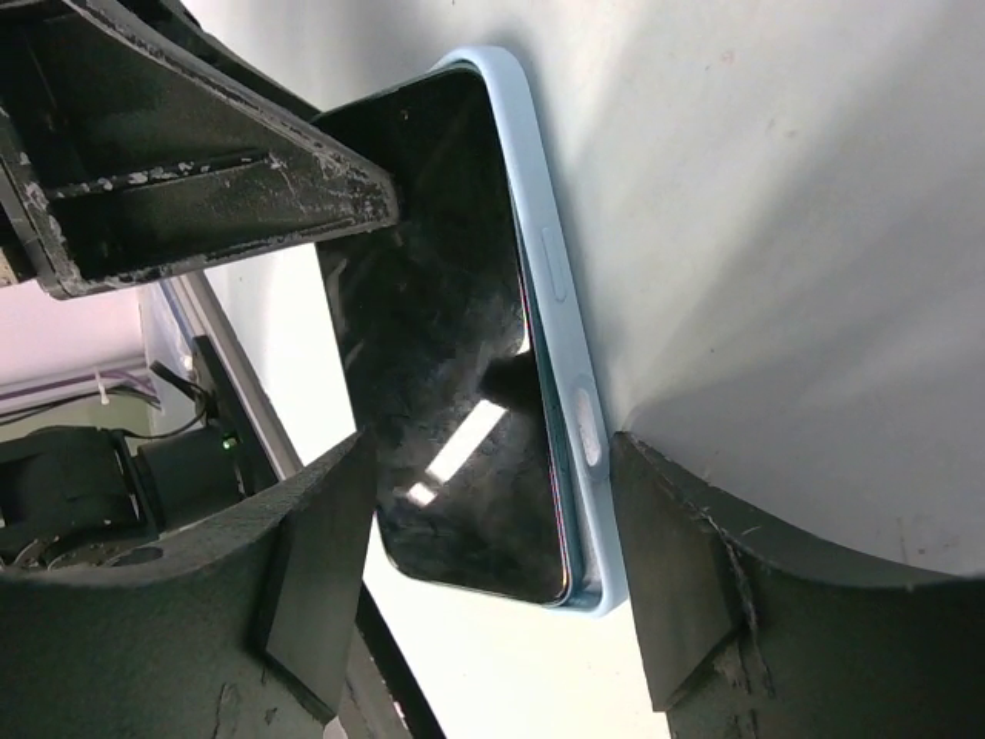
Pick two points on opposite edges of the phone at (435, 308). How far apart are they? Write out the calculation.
True span ≈ 14.3 cm
Edges: (380, 94), (509, 596)
Span in the image = √((509 − 380)² + (596 − 94)²) = 518 px
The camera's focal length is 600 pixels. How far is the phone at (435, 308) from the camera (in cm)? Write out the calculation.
Depth = focal length × true span ÷ span in the image = 600 × 14.3 ÷ 518 = 16.6 cm
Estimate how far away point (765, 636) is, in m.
0.063
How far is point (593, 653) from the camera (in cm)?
18.1
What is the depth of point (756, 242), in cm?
11.1
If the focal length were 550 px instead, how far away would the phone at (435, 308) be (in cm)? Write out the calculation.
Depth = focal length × true span ÷ span in the image = 550 × 14.3 ÷ 518 = 15.2 cm
